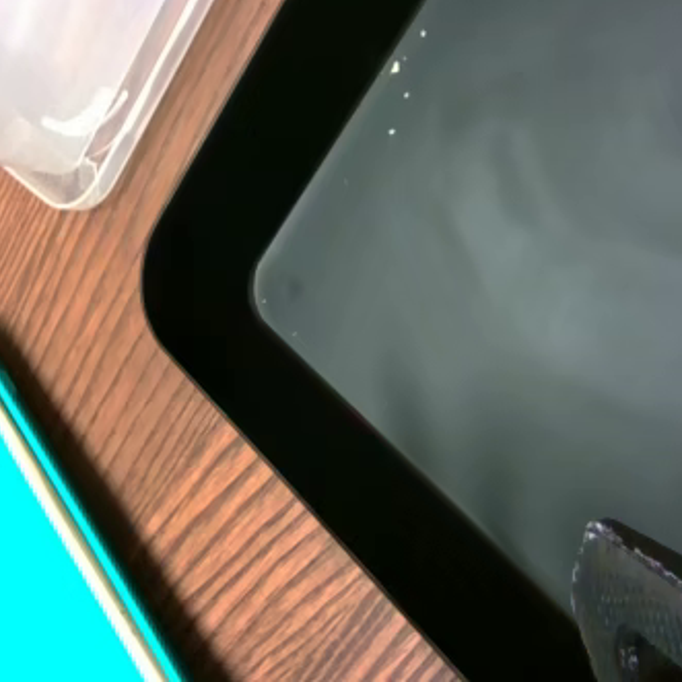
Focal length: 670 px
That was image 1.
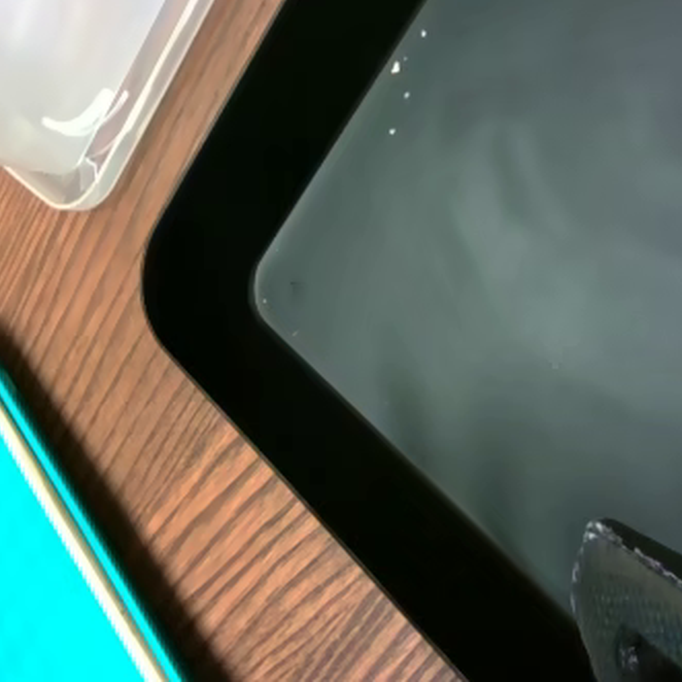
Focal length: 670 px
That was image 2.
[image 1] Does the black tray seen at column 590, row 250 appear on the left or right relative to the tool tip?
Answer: right
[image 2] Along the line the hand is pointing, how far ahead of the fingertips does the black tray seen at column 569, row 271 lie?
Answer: 8.3 centimeters
